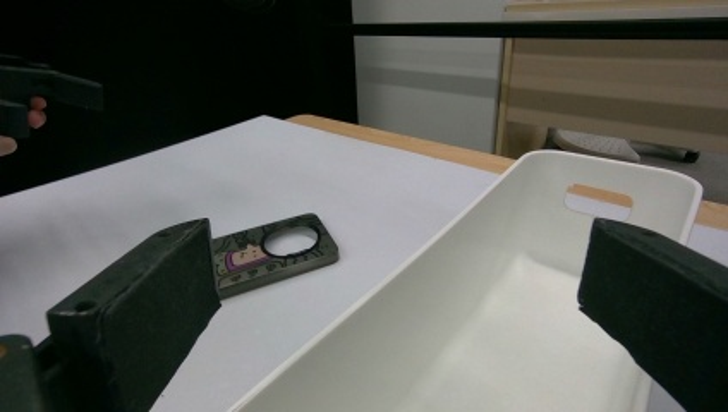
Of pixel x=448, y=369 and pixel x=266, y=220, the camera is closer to pixel x=448, y=369.
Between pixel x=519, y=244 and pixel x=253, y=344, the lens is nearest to pixel x=253, y=344.
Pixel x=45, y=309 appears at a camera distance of 30 cm.
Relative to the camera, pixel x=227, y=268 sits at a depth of 31 cm.
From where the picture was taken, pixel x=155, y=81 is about 103 cm away.
